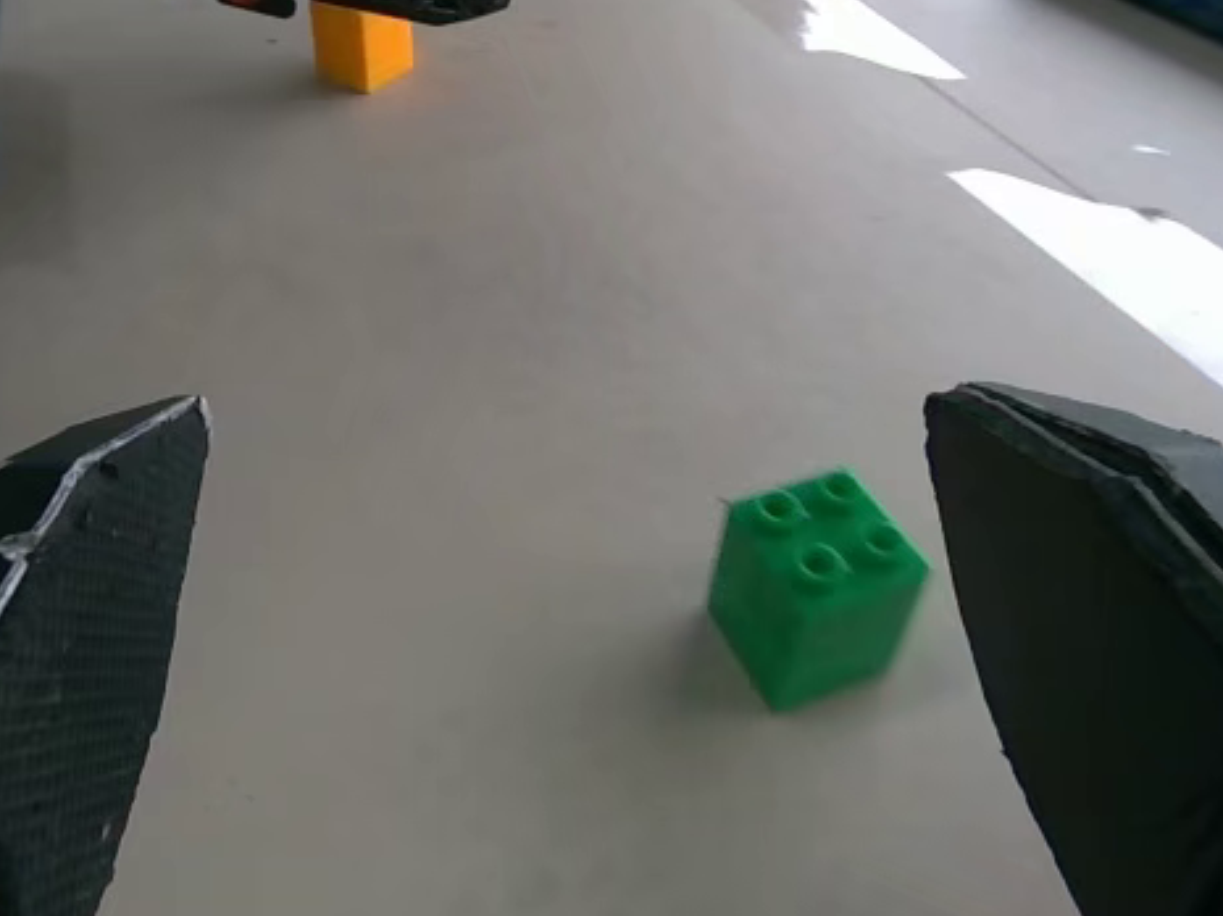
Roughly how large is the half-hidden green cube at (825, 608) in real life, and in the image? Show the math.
Real size: about 4.5 cm
Edges: (781, 487), (853, 682)
Size in the image = sqrt((853 - 781)^2 + (682 - 487)^2) = 208 px
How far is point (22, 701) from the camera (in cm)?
6.4
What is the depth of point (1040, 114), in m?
0.41
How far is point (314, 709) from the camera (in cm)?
21.7
